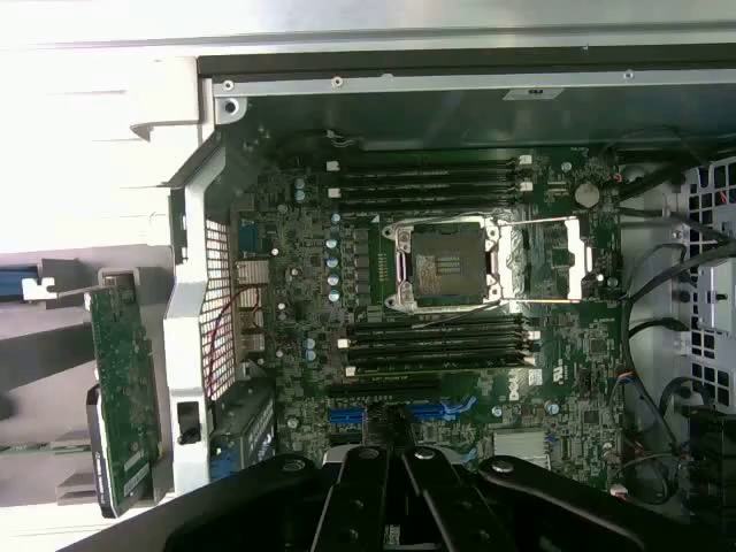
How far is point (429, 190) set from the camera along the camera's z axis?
1.174ft

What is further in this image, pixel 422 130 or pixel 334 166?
pixel 334 166

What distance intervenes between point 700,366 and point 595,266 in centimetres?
12.1

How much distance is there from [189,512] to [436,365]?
0.294m

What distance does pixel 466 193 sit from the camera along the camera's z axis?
14.10 inches

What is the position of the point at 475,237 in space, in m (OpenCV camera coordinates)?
(0.086, -0.035, 0.359)

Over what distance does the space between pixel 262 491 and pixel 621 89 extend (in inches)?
9.33

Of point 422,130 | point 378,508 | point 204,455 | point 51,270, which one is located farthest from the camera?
point 51,270

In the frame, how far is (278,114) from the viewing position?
0.244 metres

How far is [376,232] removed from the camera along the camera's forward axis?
0.359 metres

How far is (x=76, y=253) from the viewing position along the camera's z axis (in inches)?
14.52

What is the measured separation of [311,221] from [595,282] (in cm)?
23.3

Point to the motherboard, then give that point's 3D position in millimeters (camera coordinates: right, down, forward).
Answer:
(460, 288), at (74, 5, 361)

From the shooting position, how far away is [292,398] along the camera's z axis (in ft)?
1.187

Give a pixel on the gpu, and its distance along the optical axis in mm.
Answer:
(122, 385), 313 mm

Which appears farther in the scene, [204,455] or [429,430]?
[429,430]

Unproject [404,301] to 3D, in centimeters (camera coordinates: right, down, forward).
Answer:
(2.9, 1.6, 35.8)

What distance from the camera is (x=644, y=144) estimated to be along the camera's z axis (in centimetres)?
36.0

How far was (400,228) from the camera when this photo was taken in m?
0.358
